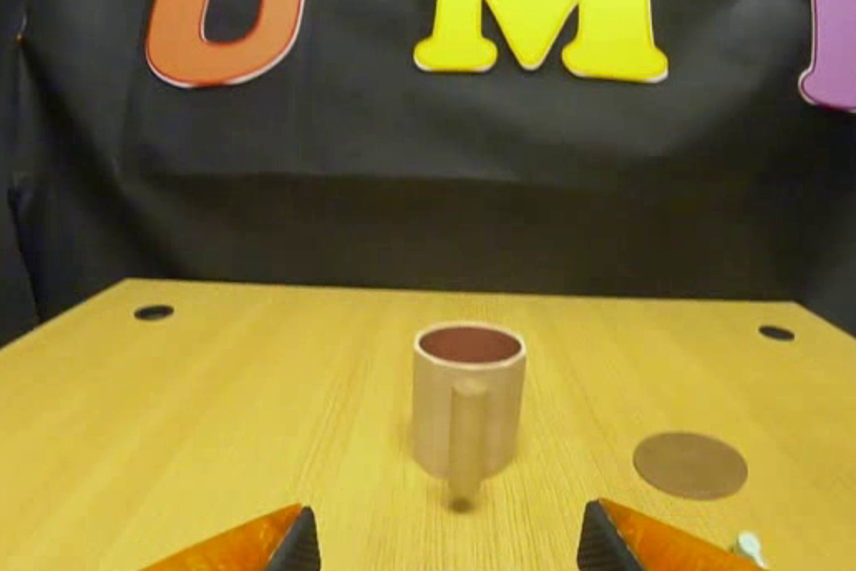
I'm about to grab the cup at pixel 466,400. How wide is it? Measure in centimetres. -> Around 6.6 centimeters, I'd say.
How far do you reckon the coaster at pixel 690,465 is from the desktop at pixel 110,442? Measure in centimetres. -> They're about 43.5 centimeters apart.
The cup at pixel 466,400 vs the coaster at pixel 690,465, which is nearer the lens? -> The cup is closer to the camera.
how far away is the desktop at pixel 110,442 from the camera in this shot
Measure in centimetres. -> Depth: 32.8 centimeters.
